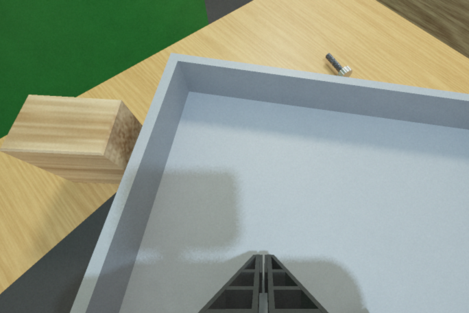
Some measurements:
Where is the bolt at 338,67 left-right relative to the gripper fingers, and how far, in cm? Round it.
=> right by 6
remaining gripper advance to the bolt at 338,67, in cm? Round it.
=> 8
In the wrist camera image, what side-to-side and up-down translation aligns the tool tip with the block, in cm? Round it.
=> left by 9 and up by 7
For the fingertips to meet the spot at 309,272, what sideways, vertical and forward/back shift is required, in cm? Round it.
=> right by 3, down by 1 and forward by 1
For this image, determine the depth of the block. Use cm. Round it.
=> 10
